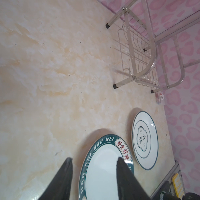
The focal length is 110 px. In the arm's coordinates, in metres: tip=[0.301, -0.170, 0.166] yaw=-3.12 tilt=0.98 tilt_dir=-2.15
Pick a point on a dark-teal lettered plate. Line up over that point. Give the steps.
Dark-teal lettered plate: at (104, 173)
Going straight down, the gripper lands at: (37, 149)
Gap right in the picture ≈ 0.175 m
Gap up in the picture ≈ -0.069 m
Picture right, in the arm's axes = (cos(yaw), sin(yaw)) = (cos(-3.12), sin(-3.12)) = (-1.000, -0.022)
Picture up, in the arm's axes = (-sin(yaw), cos(yaw)) = (0.022, -1.000)
Move = gap right × picture right + gap up × picture up = 0.175 × (-1.000, -0.022) + (-0.069) × (0.022, -1.000) = (-0.177, 0.065) m
New position = tip + move = (0.301, -0.170) + (-0.177, 0.065) = (0.124, -0.105) m
Length of the move = √((-0.177)² + 0.065²) = 0.189 m
Lined up before the move (within 0.02 m)? 0.189 ≥ 0.02, so no
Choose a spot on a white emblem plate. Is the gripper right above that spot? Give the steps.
White emblem plate: at (144, 140)
Going straight down, the gripper lands at: (37, 149)
Gap right in the picture ≈ 0.403 m
Gap up in the picture ≈ 0.003 m
Picture right, in the arm's axes = (cos(yaw), sin(yaw)) = (cos(-3.12), sin(-3.12)) = (-1.000, -0.022)
Picture up, in the arm's axes = (-sin(yaw), cos(yaw)) = (0.022, -1.000)
Move = gap right × picture right + gap up × picture up = 0.403 × (-1.000, -0.022) + 0.003 × (0.022, -1.000) = (-0.403, -0.012) m
New position = tip + move = (0.301, -0.170) + (-0.403, -0.012) = (-0.102, -0.182) m
Length of the move = √((-0.403)² + (-0.012)²) = 0.403 m
Lined up (within 0.02 m)? 0.403 ≥ 0.02, so no
